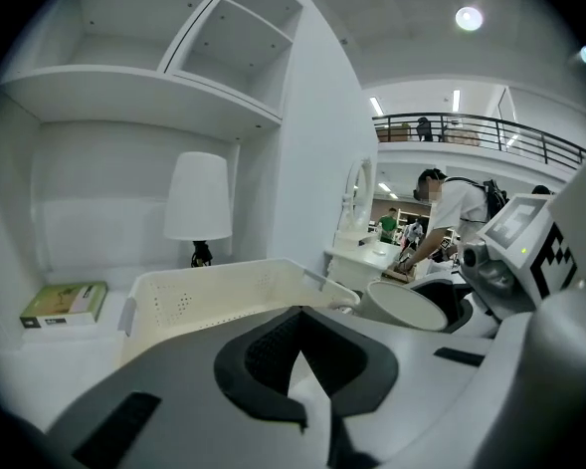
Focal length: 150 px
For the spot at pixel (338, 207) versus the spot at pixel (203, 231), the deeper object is the spot at pixel (338, 207).
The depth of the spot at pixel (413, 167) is 295.3 centimetres.
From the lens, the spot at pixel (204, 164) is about 25.8 centimetres away.
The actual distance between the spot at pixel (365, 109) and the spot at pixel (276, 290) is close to 189.5 centimetres.
